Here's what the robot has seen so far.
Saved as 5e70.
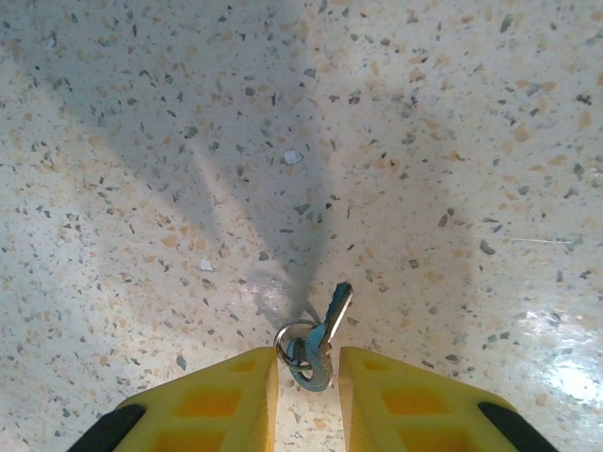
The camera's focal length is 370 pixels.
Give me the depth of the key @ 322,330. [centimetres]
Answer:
10.1
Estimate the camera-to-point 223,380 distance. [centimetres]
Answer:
7.3
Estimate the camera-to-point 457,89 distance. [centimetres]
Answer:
8.1
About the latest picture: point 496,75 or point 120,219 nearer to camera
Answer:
point 496,75
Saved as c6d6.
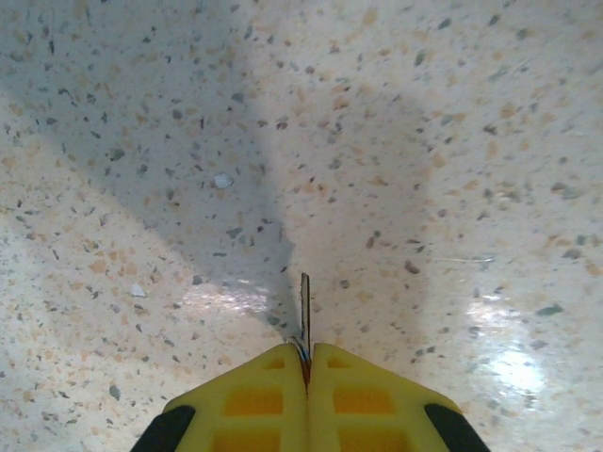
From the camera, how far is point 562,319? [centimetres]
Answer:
8.7
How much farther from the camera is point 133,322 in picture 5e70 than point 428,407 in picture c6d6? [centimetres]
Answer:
5.9
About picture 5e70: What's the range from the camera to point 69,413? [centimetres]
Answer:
14.1
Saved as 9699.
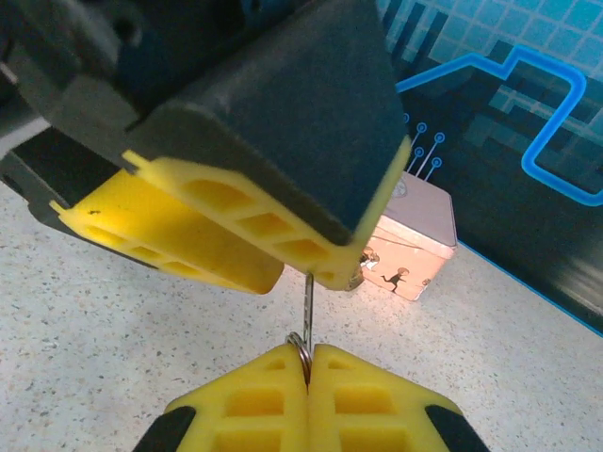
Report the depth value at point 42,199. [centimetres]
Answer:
9.0
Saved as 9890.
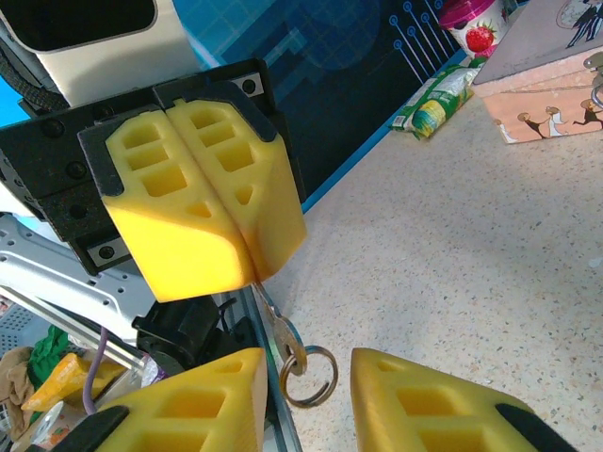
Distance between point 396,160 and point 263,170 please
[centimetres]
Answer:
53.1
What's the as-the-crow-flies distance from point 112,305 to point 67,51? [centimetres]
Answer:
31.8
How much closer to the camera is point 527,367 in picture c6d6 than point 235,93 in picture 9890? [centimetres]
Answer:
3.1
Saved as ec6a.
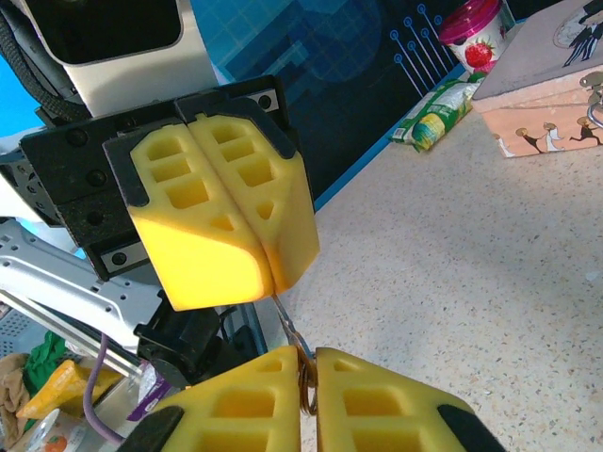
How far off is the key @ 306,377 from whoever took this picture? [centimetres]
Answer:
8.4
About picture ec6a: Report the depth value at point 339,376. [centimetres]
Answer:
7.4
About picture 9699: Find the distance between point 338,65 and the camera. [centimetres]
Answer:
6.3
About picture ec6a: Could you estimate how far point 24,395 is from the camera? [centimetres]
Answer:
83.8
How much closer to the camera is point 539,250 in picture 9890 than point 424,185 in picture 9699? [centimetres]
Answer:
21.8
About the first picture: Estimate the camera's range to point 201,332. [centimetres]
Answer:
11.5
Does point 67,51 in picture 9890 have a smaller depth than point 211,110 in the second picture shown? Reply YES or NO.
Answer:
NO
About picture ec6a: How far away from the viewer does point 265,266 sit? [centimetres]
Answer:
8.5
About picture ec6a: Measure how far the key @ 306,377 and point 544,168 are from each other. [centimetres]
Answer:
40.9
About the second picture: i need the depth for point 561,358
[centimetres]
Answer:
8.9
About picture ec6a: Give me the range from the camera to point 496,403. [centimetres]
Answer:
26.0
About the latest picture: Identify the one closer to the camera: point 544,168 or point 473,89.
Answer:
point 544,168
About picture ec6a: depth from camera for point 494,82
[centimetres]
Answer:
40.5
